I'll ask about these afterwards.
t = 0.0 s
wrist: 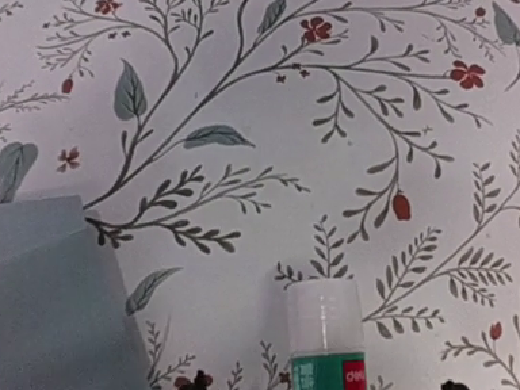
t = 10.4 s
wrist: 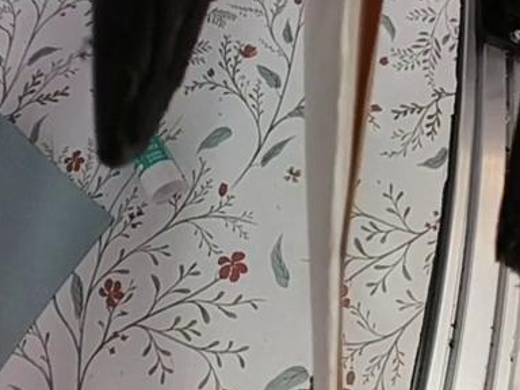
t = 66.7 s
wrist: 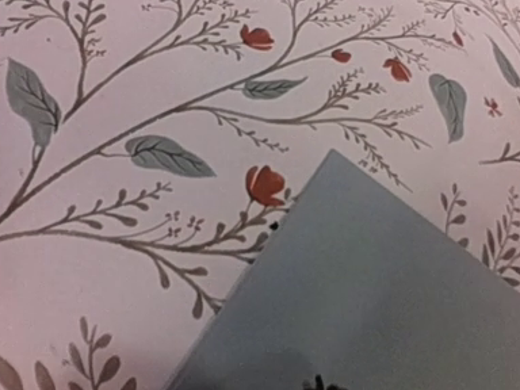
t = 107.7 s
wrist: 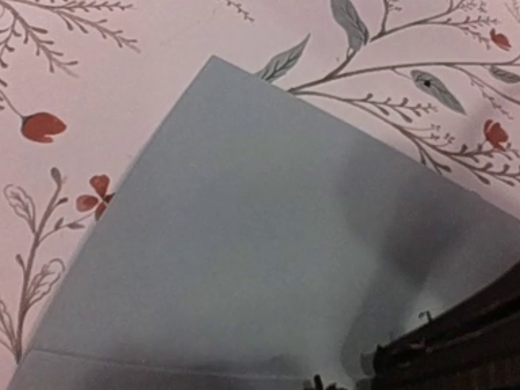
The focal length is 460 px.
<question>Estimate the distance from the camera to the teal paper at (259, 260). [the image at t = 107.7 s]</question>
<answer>Around 111 millimeters.</answer>
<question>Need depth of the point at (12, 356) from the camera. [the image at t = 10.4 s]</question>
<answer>Around 242 millimeters.</answer>
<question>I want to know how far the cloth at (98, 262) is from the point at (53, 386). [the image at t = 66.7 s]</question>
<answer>Around 29 millimeters.</answer>
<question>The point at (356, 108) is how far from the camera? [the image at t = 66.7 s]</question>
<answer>Around 145 millimeters.</answer>
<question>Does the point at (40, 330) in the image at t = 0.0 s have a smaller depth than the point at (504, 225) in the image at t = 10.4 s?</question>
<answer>No.</answer>
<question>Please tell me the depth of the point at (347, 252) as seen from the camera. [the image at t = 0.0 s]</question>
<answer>Around 165 millimeters.</answer>
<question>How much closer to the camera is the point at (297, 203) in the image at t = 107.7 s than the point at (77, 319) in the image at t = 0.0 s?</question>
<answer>29 millimeters.</answer>
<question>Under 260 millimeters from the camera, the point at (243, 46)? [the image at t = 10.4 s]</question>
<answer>No.</answer>
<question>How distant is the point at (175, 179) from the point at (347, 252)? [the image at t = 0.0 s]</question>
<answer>Around 70 millimeters.</answer>
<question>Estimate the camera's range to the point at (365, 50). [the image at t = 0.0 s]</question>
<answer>Around 201 millimeters.</answer>
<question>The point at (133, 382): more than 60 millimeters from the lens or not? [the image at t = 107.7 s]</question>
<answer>Yes.</answer>
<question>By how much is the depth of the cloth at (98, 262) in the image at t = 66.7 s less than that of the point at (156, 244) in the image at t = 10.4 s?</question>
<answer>172 millimeters.</answer>
